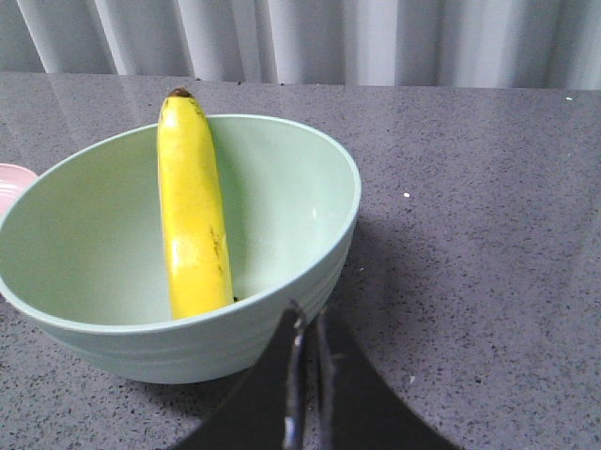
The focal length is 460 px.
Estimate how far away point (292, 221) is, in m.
0.331
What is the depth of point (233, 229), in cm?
34.3
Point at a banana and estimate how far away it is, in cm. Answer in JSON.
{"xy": [197, 258], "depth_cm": 27.1}
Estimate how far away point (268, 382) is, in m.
0.079
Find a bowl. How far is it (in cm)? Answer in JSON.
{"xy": [82, 264], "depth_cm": 28.3}
